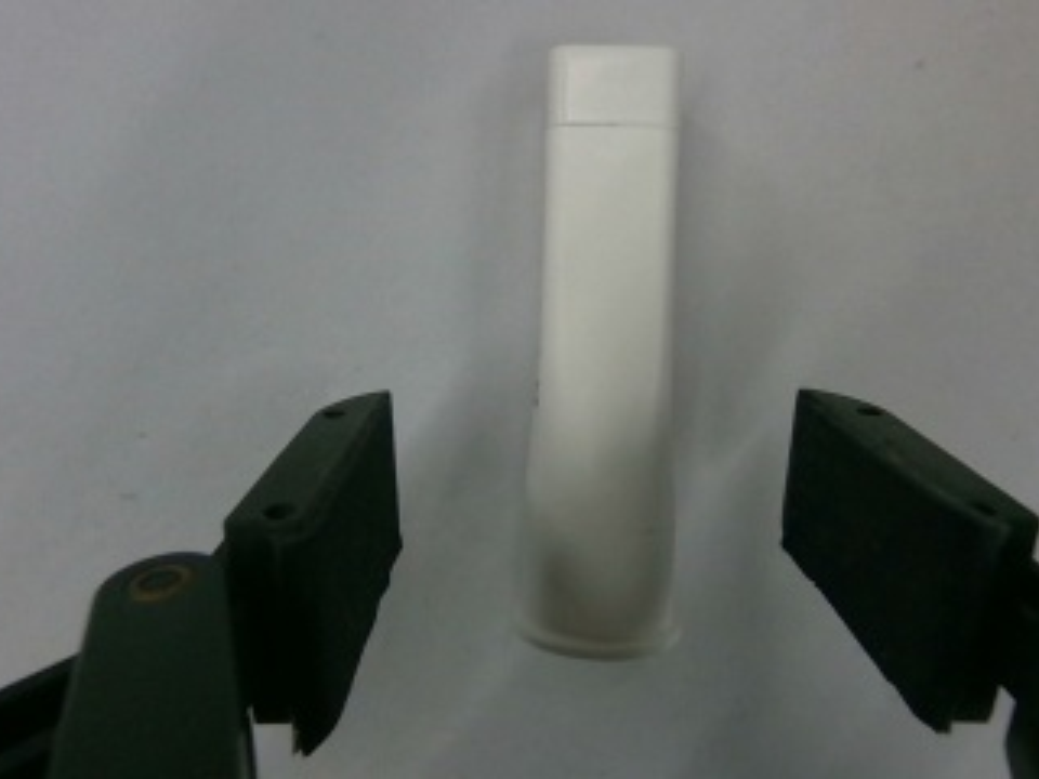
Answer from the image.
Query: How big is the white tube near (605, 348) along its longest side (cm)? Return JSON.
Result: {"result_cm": 9.8}
